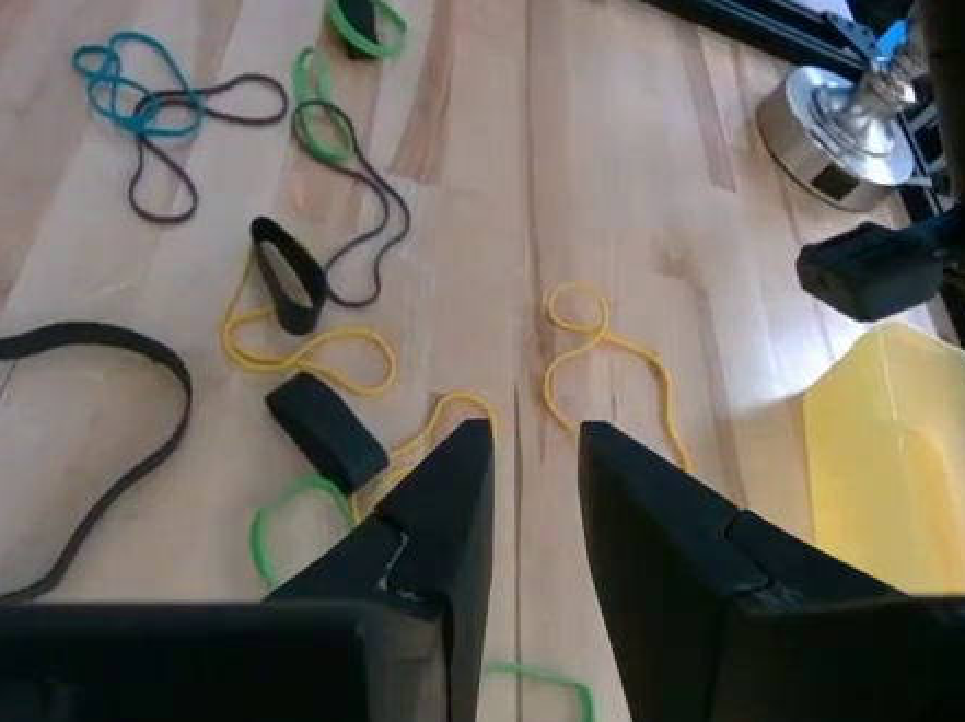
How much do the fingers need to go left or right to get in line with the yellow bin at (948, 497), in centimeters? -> right 27.1 cm
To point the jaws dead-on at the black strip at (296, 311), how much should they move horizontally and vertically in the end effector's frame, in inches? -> left 3.6 in / down 1.6 in
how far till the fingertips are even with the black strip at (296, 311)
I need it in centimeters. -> 19.7 cm
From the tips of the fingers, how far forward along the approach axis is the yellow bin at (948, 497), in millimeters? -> 271 mm
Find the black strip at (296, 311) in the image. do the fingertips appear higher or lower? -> lower
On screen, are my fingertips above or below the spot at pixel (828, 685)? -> above
